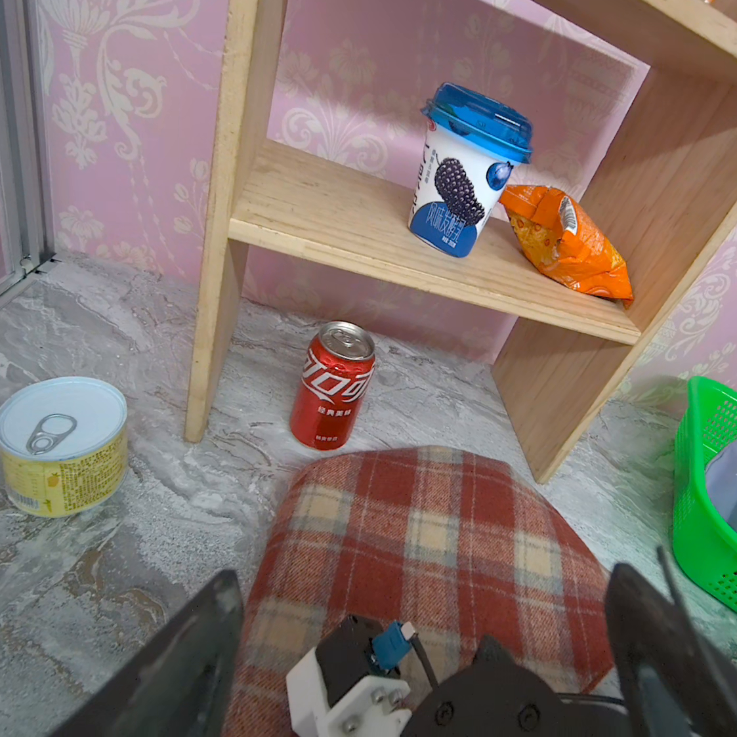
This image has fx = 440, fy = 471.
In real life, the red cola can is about 12 centimeters long.
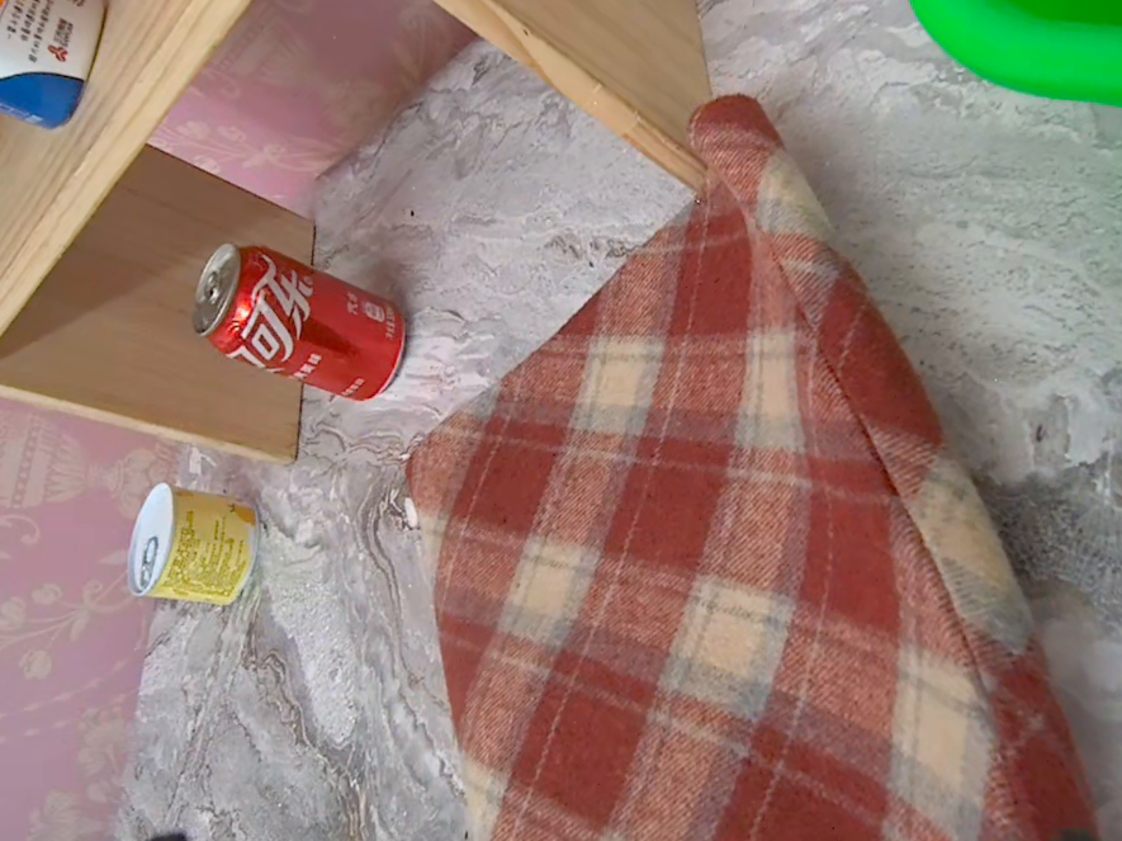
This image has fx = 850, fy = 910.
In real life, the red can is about 12 centimeters long.
